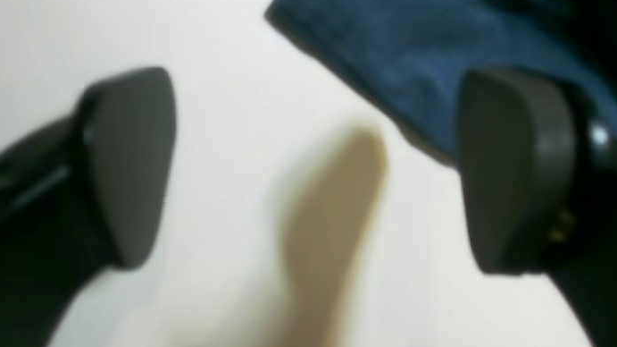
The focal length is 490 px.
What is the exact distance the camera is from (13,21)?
0.360 feet

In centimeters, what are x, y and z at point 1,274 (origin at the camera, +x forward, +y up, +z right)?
(6.6, -1.3, -4.0)

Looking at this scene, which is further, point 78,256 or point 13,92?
point 13,92

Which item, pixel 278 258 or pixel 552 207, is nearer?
pixel 552 207

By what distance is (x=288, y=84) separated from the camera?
134mm

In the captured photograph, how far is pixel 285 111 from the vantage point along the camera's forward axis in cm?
13.5

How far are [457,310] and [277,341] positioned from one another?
64 mm

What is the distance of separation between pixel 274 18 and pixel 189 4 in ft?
0.07

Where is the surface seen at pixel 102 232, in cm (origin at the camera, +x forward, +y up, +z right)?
(8.1, -0.9, -3.4)

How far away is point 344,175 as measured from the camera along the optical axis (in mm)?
145

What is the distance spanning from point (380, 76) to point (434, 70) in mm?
18

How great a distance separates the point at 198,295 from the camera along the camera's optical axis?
0.14 m

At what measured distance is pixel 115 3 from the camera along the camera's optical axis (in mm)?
116

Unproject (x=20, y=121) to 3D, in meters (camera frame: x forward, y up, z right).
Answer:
(0.115, 0.012, -0.067)

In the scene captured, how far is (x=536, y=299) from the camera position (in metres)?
0.18

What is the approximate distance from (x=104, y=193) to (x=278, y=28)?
0.236ft

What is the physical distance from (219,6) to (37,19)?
0.04 meters

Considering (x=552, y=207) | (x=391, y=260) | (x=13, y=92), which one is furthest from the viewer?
(x=391, y=260)

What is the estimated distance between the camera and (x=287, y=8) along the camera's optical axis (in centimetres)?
12.7

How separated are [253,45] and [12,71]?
0.06 meters

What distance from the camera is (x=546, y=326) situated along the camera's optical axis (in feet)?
0.61

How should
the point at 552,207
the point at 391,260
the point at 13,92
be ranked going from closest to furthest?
1. the point at 552,207
2. the point at 13,92
3. the point at 391,260

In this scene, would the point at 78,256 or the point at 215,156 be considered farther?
the point at 215,156
